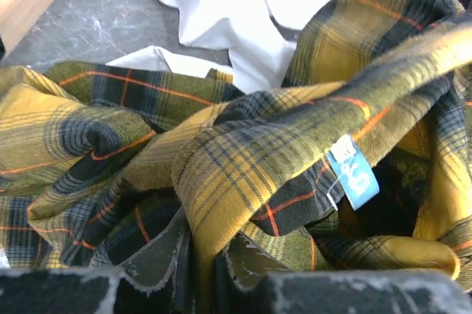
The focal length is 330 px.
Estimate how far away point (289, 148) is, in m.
0.102
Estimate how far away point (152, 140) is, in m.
0.180
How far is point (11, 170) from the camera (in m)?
0.183
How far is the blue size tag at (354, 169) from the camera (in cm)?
15.5
